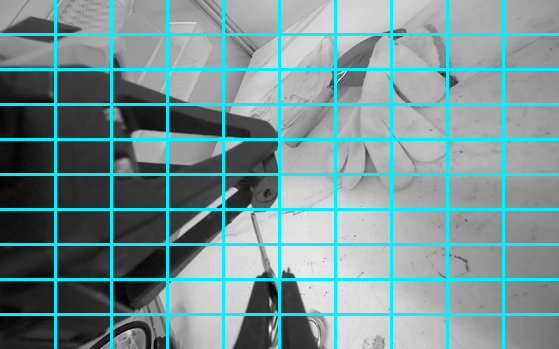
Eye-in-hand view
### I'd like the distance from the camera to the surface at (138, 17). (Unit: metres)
roughly 0.481 m

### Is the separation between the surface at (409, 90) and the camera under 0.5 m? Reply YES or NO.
YES

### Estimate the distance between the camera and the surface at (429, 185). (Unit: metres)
roughly 0.192 m

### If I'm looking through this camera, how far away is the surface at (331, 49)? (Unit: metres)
roughly 0.359 m

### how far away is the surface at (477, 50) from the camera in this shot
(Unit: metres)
roughly 0.204 m

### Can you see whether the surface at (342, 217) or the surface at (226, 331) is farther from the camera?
the surface at (226, 331)

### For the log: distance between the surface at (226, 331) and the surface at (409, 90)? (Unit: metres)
roughly 0.373 m

